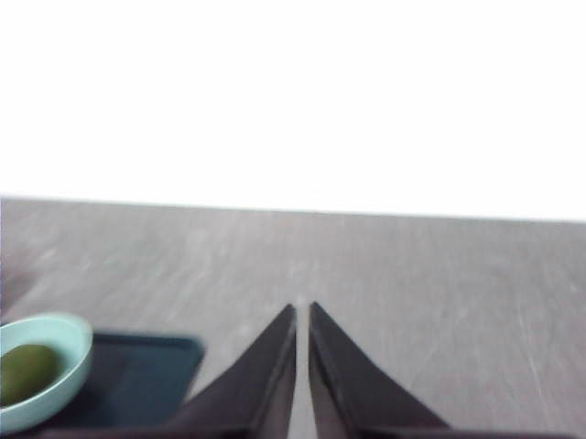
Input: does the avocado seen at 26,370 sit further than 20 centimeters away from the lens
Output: yes
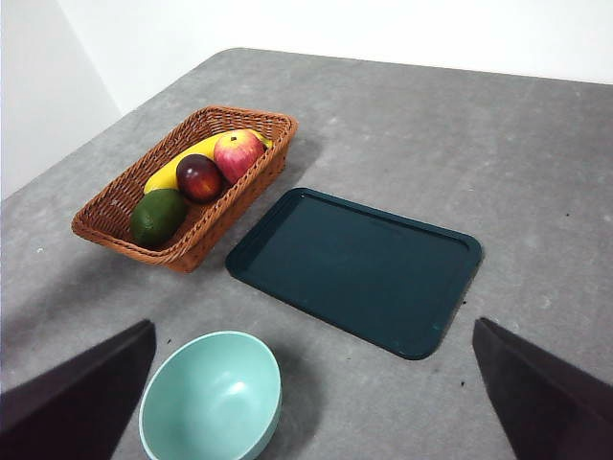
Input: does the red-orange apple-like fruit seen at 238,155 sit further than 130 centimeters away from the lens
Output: no
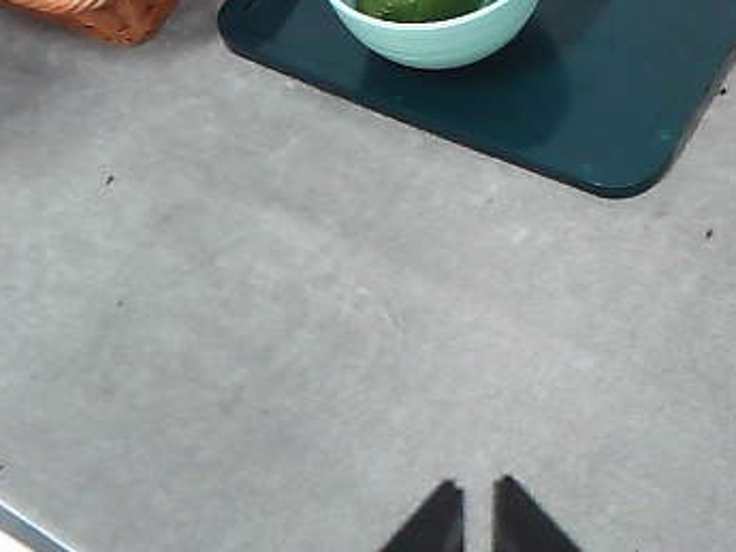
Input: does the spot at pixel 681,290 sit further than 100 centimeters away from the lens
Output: no
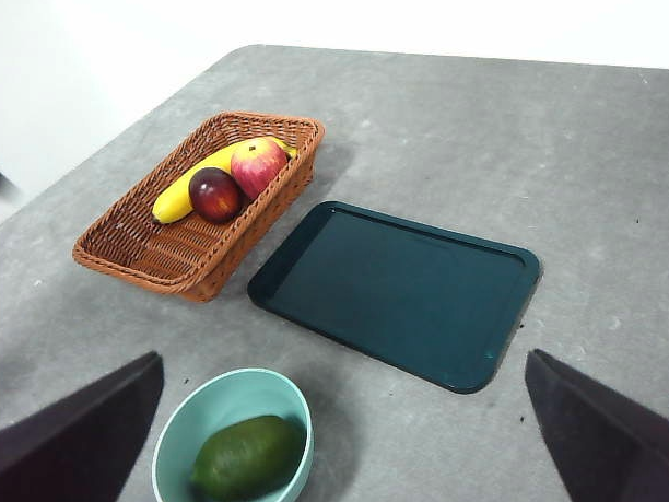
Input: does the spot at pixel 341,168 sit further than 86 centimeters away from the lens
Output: no
